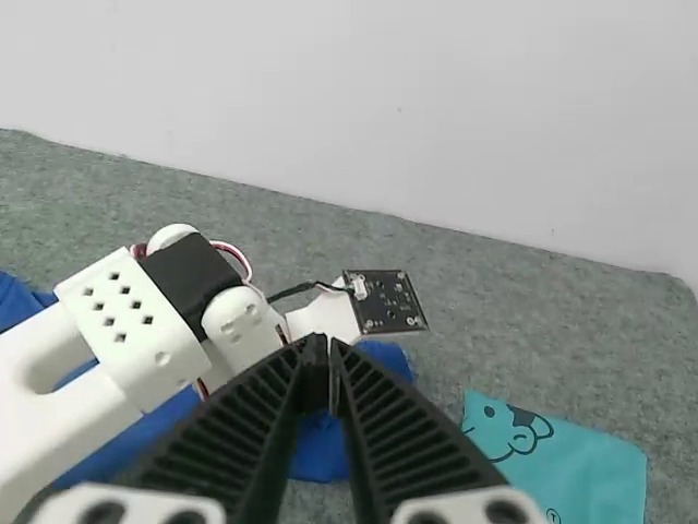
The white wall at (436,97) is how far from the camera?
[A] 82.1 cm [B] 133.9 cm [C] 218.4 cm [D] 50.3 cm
D
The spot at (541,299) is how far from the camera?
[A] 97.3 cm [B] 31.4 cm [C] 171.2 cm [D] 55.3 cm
D
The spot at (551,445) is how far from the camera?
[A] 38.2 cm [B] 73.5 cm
A
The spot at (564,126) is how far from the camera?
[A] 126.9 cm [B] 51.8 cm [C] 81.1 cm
B
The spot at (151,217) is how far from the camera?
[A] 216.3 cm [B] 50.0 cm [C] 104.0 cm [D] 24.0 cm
B
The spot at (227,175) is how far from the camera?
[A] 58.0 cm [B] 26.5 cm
A
